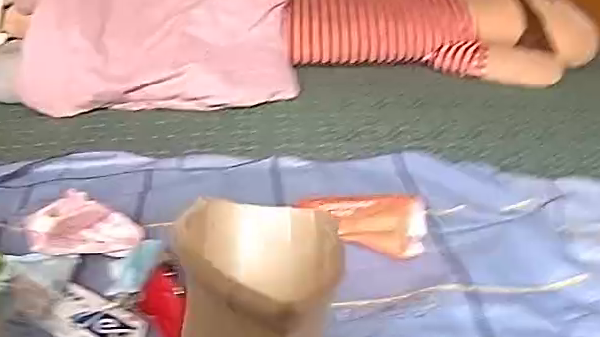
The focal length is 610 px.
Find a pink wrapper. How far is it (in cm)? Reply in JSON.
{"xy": [82, 221], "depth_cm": 56.6}
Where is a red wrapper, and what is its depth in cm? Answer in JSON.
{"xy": [166, 300], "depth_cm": 49.5}
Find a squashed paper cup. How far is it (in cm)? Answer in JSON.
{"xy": [256, 335], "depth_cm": 8.2}
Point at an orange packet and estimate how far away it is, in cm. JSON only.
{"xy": [365, 218], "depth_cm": 59.2}
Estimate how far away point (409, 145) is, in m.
0.841
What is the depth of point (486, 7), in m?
1.110
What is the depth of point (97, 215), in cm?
58.1
